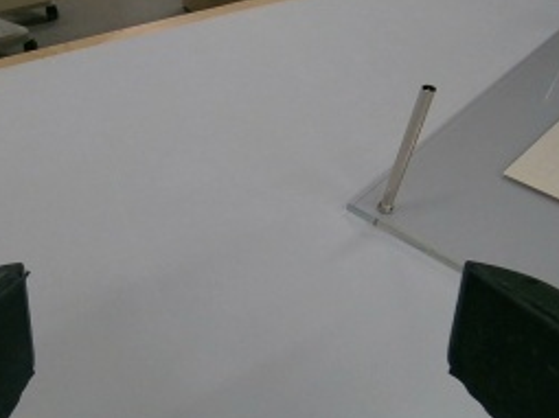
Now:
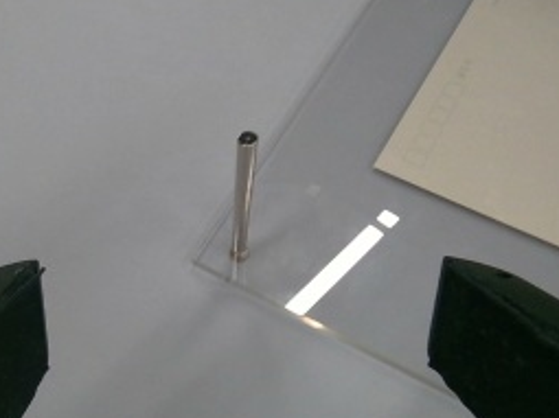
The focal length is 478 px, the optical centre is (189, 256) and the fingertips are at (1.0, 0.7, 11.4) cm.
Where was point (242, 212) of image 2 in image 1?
[398, 171]
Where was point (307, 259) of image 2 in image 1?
[442, 223]
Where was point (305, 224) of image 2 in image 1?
[442, 201]
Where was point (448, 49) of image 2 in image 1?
out of view
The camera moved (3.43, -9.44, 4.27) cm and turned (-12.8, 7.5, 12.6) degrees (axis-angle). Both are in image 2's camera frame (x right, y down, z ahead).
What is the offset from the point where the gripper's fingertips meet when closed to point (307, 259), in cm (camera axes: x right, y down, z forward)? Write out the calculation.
In image 1: (442, 223)
Lens distortion: small
With the camera's turn undone = (442, 223) rotated by (12.8, -7.5, -12.6) degrees = (353, 70)
Disparity in y = 70 - 259 = -189 px
Pixels from centre = 70 - 256 = -186 px
Depth = (focal length · move down - pixels from centre · move ahead) / disparity = (478 · (-9.44) - (-186) · 4.27) / (-189) = (-4512.32 - (-794.22)) / (-189) = -3718.1 / (-189) = 19.7 cm
Right of the camera = (x - centre x) · depth / focal length = (307 - 189) · 19.7 / 478 = 4.9 cm
Down from the camera = (y - centre y) · depth / focal length = (259 - 256) · 19.7 / 478 = 0.1 cm
Offset = (right, down, depth) - fingertips = (4.9, 0.1, 19.7) - (1.0, 0.7, 11.4) = (3.9, -0.6, 8.3) cm
If I closed now, would that point be between the fingertips? no
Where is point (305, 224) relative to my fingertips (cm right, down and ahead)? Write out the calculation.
In image 1: (442, 201)
Lens distortion: small
With the camera's turn undone = (442, 201) rotated by (12.8, -7.5, -12.6) degrees = (351, 46)
Disparity in y = 46 - 224 = -178 px
Pixels from centre = 46 - 256 = -210 px
Depth = (focal length · move down - pixels from centre · move ahead) / disparity = (478 · (-9.44) - (-210) · 4.27) / (-178) = (-4512.32 - (-896.7)) / (-178) = -3615.62 / (-178) = 20.3 cm
Right of the camera = (x - centre x) · depth / focal length = (305 - 189) · 20.3 / 478 = 4.9 cm
Down from the camera = (y - centre y) · depth / focal length = (224 - 256) · 20.3 / 478 = -1.4 cm
Offset = (right, down, depth) - fingertips = (4.9, -1.4, 20.3) - (1.0, 0.7, 11.4) = (3.9, -2.1, 8.9) cm
If I closed now, would that point be between the fingertips? no
